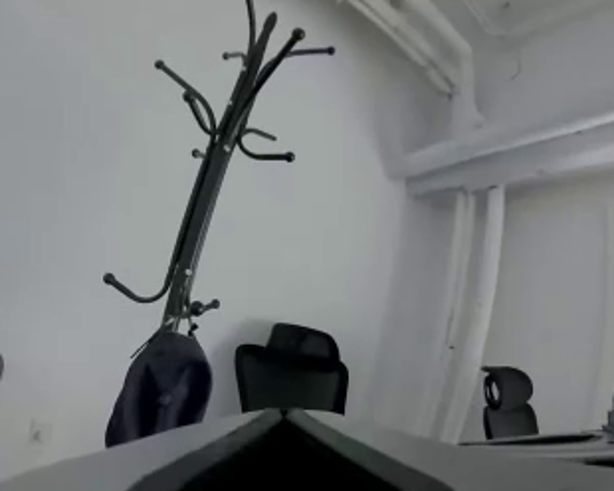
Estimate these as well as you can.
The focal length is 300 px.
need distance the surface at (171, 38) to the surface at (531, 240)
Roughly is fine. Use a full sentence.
Going straight from the surface at (171, 38) to the surface at (531, 240) covers 190 cm.

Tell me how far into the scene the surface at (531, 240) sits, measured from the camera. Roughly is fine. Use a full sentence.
The range from the camera to the surface at (531, 240) is 134 cm.

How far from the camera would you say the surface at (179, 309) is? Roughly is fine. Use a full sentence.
The z-distance from the camera to the surface at (179, 309) is 46 cm.

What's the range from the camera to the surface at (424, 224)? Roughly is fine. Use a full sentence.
The surface at (424, 224) has a depth from the camera of 177 cm.

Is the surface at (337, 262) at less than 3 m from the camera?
Yes

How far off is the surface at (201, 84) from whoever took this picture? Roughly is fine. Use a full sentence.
Seen from the camera, the surface at (201, 84) lies at a depth of 112 cm.

